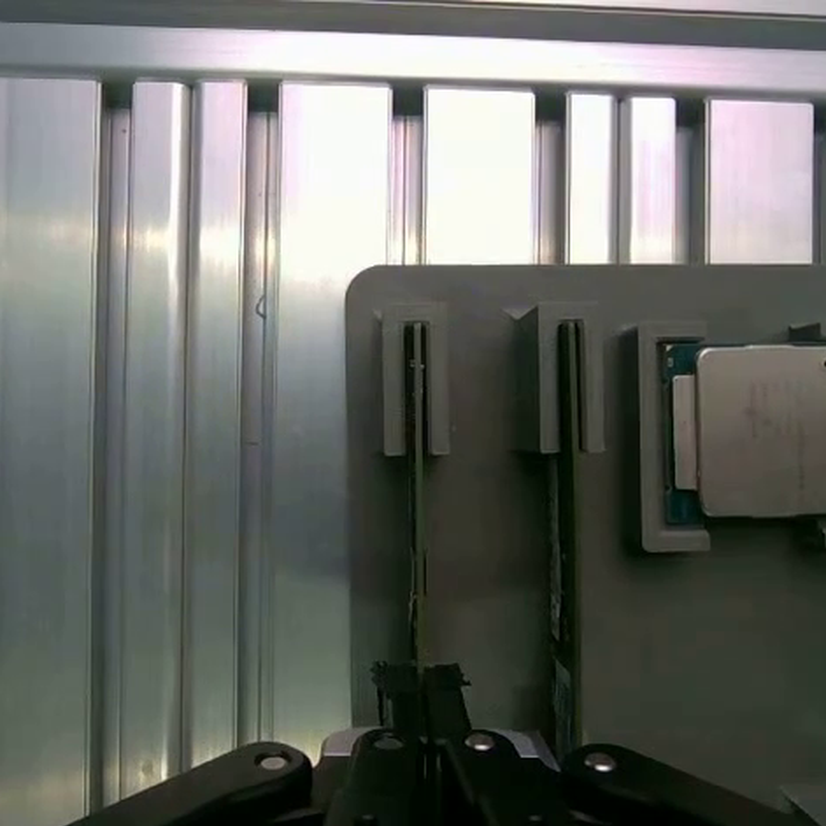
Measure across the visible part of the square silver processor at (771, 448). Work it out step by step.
Real span ≈ 4.2 cm
Opposite edges: (771, 346), (771, 516)
Span in pixels = 516 − 346 = 170 px
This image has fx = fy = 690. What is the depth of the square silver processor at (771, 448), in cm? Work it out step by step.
Depth = focal length × real span / span in pixels = 690 × 4.2 / 170 = 17.0 cm
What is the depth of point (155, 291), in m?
0.186
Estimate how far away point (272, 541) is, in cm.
18.5
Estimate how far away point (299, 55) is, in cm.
18.8
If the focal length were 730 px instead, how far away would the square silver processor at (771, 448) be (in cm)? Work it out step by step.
Depth = focal length × real span / span in pixels = 730 × 4.2 / 170 = 18.0 cm
